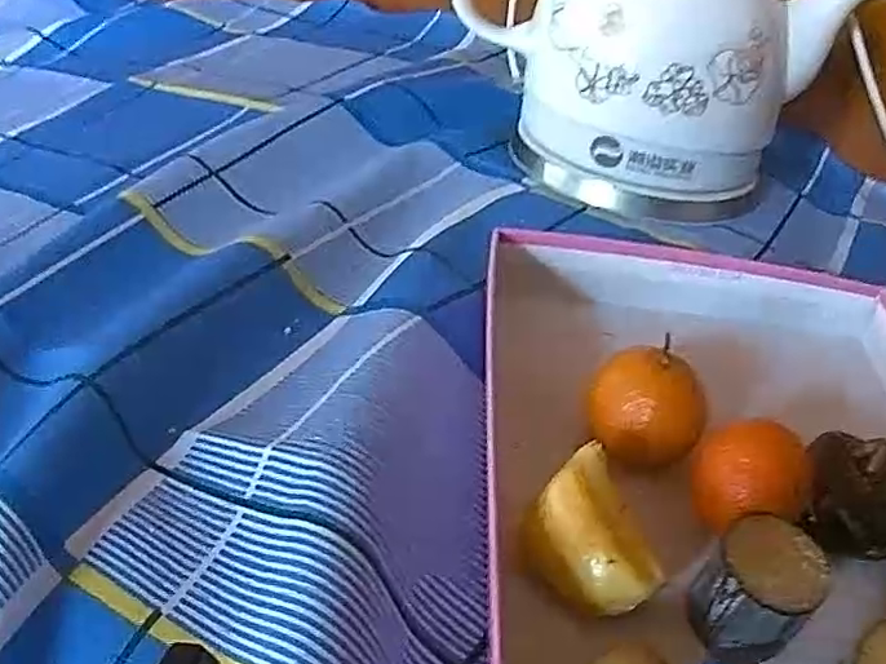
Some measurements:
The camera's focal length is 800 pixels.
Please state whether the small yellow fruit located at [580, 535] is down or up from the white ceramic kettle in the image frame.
Down.

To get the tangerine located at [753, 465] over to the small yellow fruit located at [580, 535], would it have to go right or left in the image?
Left.

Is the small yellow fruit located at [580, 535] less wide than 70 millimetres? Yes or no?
Yes.

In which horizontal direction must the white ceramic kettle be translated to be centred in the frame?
Left.

